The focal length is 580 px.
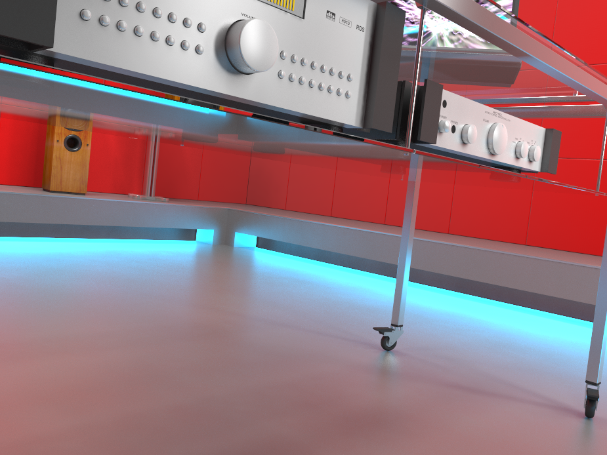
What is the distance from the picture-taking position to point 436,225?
3.69 m

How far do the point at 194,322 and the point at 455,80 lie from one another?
1.00 m

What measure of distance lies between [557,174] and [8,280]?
8.89 feet

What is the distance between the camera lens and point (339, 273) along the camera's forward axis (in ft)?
10.3

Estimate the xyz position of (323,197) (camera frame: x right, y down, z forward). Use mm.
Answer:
(154, -230, 4389)

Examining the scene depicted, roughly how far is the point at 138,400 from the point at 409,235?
2.78 ft

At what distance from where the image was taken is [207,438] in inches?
37.4

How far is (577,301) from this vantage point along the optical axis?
2.31 m

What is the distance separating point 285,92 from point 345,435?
675mm

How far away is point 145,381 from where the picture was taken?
1.18m

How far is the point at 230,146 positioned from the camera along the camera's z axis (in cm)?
94

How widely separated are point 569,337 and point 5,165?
3306mm

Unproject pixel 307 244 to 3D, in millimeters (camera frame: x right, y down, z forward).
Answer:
(23, 101, 3377)

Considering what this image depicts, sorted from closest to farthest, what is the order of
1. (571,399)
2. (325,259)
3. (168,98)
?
(168,98) < (571,399) < (325,259)

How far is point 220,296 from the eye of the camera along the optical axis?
7.05 feet

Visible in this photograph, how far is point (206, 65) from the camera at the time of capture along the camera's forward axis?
1.67 ft

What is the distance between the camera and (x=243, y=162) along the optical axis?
4.95 m

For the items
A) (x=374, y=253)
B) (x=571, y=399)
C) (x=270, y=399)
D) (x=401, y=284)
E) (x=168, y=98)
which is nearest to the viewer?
(x=168, y=98)

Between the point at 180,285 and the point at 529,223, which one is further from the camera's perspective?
the point at 529,223

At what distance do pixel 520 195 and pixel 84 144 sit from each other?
8.36ft

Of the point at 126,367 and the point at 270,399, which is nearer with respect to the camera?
the point at 270,399

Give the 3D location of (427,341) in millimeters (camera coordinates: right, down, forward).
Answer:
(382, 350, 1787)
